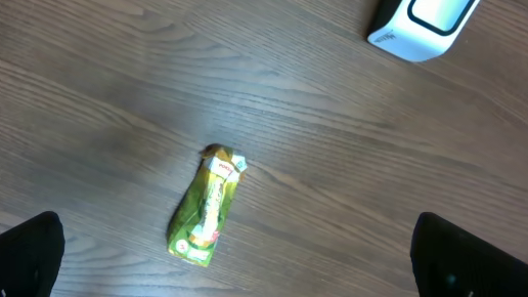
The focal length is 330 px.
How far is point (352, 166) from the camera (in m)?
0.461
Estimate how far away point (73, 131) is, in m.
0.392
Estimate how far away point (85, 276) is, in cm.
40.0
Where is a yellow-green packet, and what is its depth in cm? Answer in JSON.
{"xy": [202, 213], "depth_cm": 38.0}
